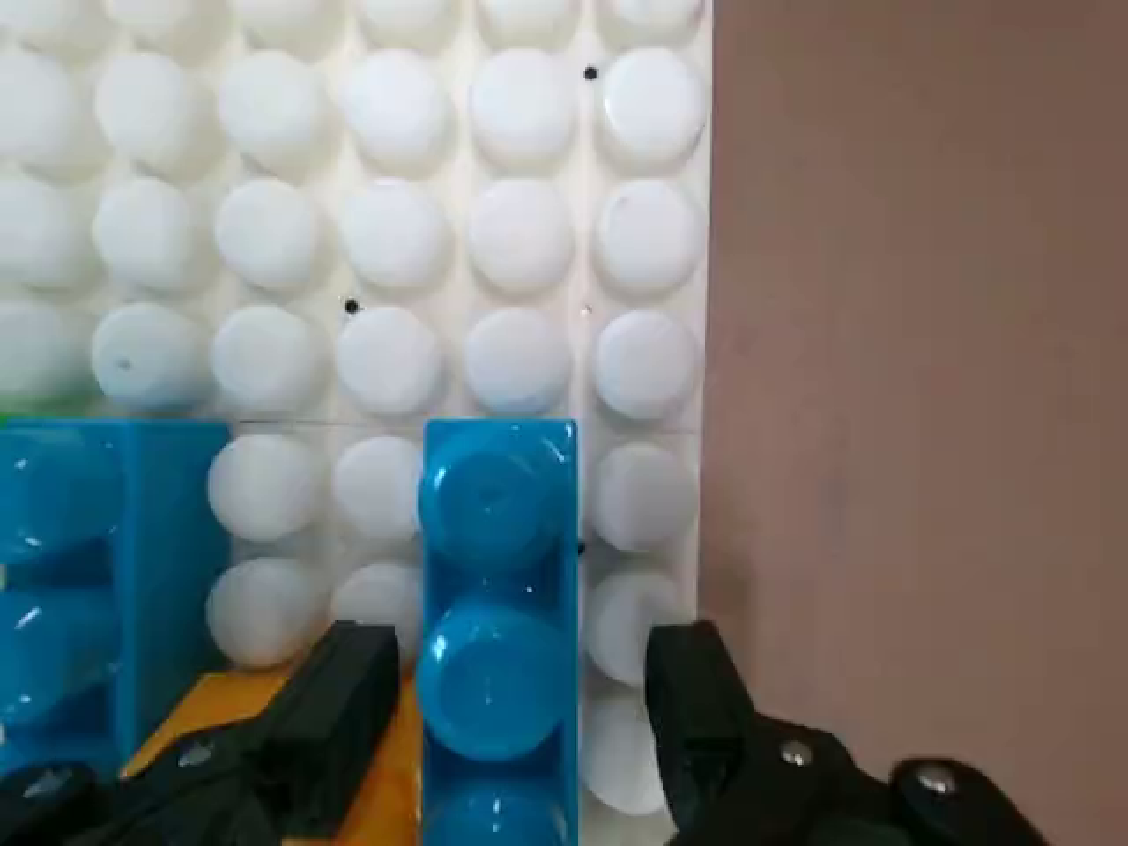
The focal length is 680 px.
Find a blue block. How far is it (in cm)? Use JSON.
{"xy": [499, 492], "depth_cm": 12.0}
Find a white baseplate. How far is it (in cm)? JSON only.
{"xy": [593, 113], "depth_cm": 17.1}
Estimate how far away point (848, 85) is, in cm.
19.6
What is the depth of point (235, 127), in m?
0.169
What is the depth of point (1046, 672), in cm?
19.5
